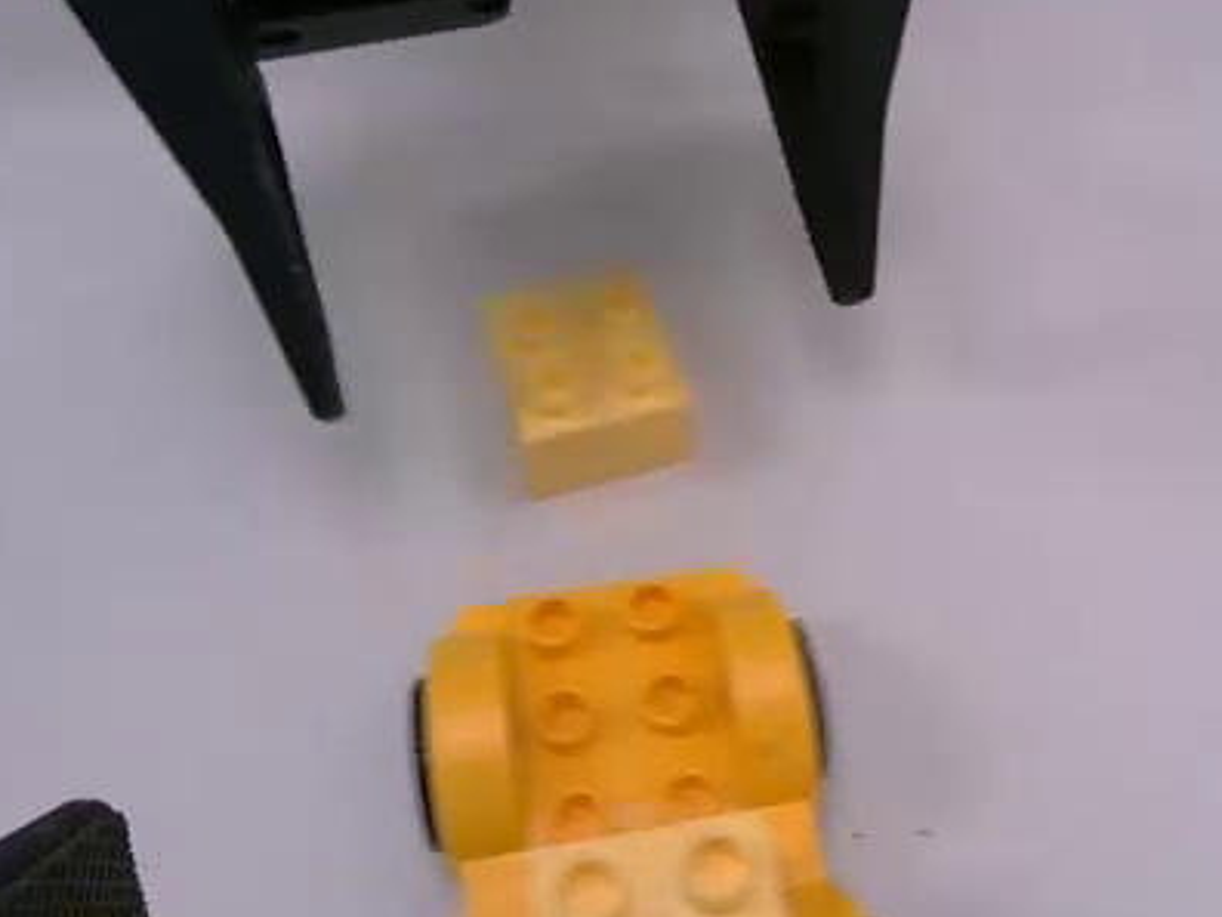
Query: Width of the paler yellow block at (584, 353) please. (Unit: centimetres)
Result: Around 3.3 cm.
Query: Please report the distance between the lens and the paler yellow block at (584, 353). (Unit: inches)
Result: Around 9.3 in.
